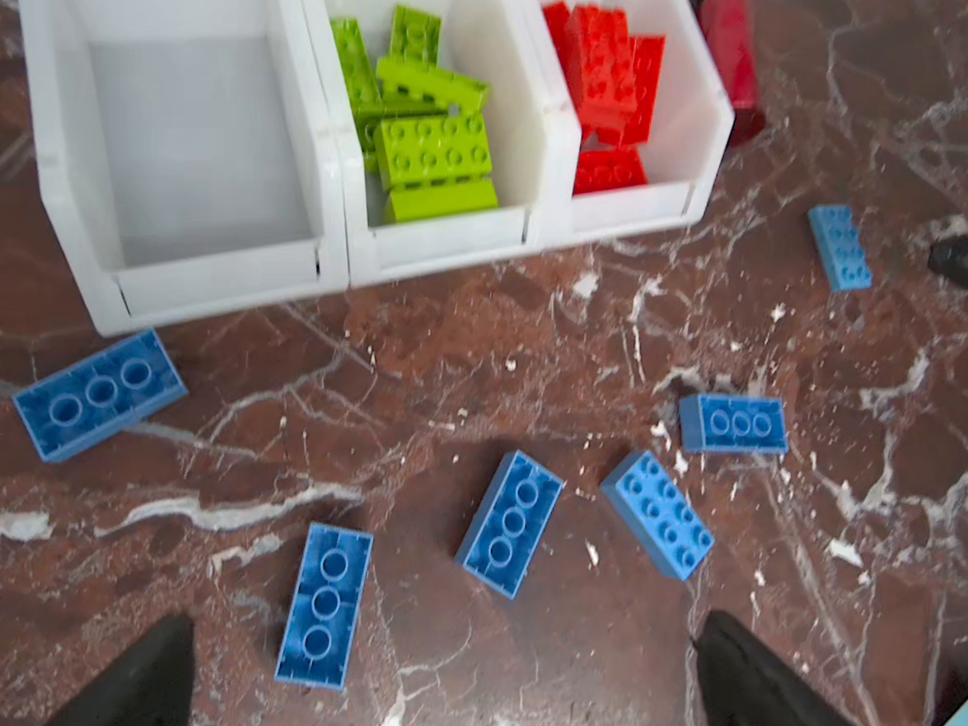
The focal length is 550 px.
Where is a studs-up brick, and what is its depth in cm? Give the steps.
Position in the image: (658, 516)
Endpoints: (635, 534), (686, 498)
Size in the image = sqrt((686 - 635)**2 + (534 - 498)**2) = 62 px
Physical size ~ 3.7 cm
Depth = focal length * physical size / size in the image = 550 * 3.7 / 62 = 32.8 cm
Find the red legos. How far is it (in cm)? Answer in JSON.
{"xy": [607, 70], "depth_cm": 31.1}
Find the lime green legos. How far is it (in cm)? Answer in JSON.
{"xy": [431, 131], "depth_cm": 31.1}
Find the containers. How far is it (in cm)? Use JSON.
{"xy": [53, 95], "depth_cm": 23.2}
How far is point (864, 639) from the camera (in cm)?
36.0
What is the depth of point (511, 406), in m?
0.34
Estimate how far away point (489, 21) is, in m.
0.33
